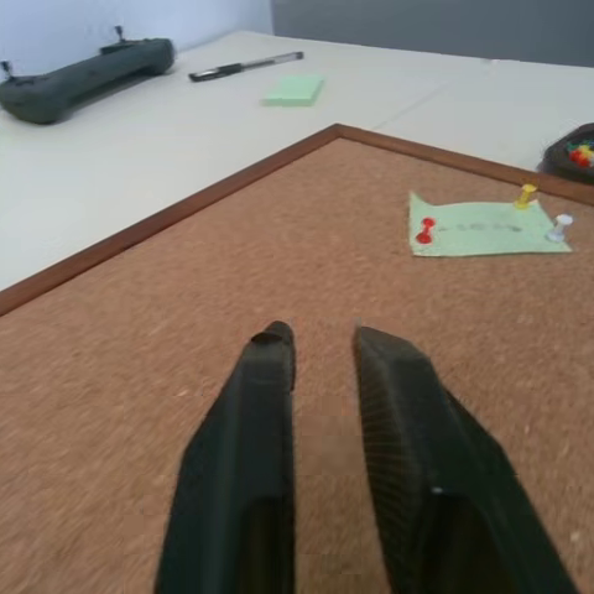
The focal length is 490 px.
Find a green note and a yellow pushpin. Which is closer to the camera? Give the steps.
Green note: at (295, 92), depth ≈ 48.7 cm
Yellow pushpin: at (522, 203), depth ≈ 26.9 cm
Comparison: 26.9 < 48.7
Closer: yellow pushpin
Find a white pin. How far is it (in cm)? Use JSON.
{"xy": [563, 219], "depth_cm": 23.7}
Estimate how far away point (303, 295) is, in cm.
22.8
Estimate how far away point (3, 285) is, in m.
0.262
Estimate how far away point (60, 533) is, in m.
0.148
